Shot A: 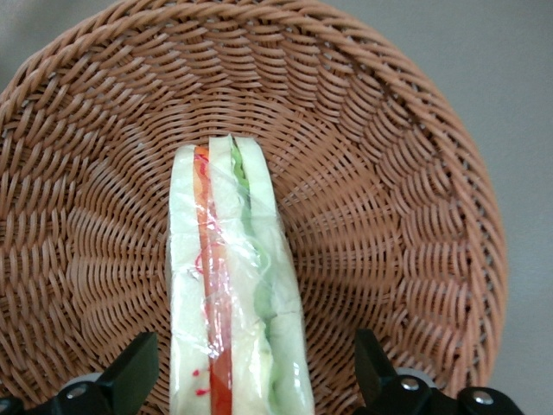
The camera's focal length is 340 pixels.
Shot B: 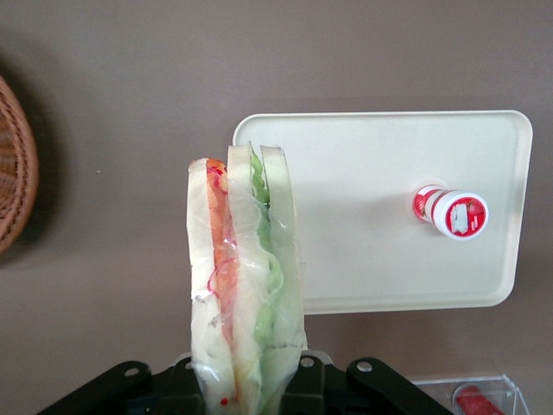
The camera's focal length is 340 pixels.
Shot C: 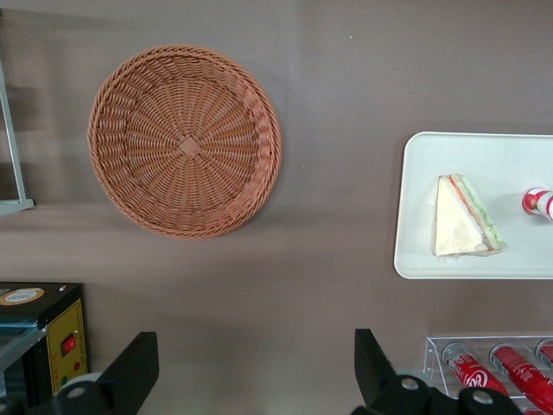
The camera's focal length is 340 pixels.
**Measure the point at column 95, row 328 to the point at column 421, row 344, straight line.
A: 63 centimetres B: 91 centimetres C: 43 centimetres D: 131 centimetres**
A

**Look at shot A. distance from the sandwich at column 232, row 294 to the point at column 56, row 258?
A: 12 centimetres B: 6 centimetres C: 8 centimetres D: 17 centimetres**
D

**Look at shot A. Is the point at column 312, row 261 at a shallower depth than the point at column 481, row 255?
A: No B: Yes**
A

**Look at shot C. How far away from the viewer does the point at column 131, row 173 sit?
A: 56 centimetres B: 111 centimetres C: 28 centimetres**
A

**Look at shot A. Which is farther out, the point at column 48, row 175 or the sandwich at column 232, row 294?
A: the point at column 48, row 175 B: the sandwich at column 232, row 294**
A

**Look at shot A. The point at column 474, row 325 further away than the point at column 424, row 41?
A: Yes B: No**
B

